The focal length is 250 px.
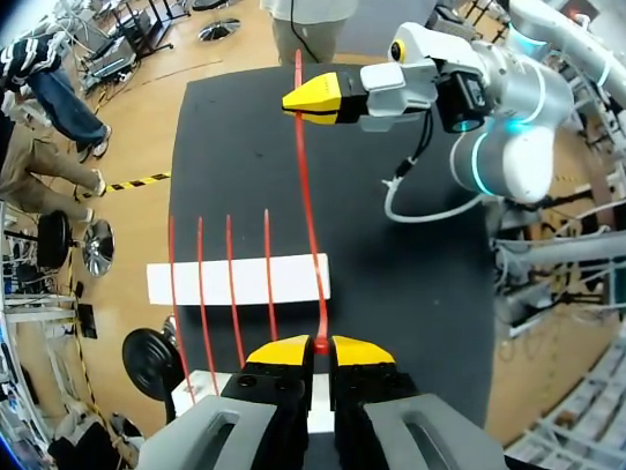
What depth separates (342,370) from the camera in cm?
7.3

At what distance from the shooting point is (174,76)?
4.402ft

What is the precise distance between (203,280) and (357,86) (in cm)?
30.2

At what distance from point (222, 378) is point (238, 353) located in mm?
59

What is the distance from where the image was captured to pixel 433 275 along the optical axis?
444 mm

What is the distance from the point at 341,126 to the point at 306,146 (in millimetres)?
89

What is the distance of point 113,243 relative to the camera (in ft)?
3.816

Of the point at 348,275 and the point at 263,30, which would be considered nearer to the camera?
the point at 348,275

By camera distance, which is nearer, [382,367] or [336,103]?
[382,367]

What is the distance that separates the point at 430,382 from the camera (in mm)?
411

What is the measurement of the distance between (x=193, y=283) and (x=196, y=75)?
1.729m

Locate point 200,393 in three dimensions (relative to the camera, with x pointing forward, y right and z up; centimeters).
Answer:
(30.2, -18.4, -25.3)

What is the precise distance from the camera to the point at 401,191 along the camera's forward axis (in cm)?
46.5

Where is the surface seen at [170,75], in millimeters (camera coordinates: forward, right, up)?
(1344, -1114, 1212)

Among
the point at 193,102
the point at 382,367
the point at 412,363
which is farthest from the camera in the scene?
the point at 193,102

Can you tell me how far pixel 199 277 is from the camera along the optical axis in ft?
1.036

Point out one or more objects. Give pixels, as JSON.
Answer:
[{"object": "red tape", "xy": [308, 218]}]

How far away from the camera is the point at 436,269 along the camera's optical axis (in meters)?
0.446
